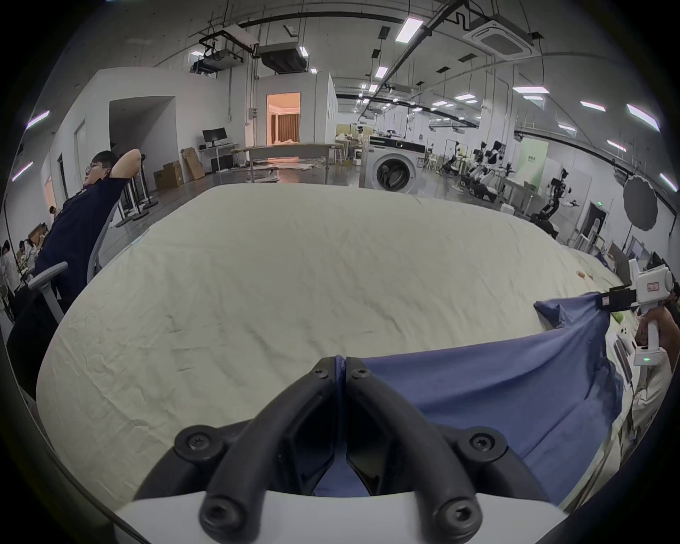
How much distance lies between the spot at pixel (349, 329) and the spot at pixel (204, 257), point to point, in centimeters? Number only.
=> 32.7
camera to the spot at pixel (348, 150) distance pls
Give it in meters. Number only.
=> 5.519
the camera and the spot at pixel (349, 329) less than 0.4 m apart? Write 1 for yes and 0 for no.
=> 1
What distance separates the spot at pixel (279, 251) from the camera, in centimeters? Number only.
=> 39.5
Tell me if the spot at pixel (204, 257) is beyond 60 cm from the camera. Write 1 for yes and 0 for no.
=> 0
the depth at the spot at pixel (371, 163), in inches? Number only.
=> 69.1
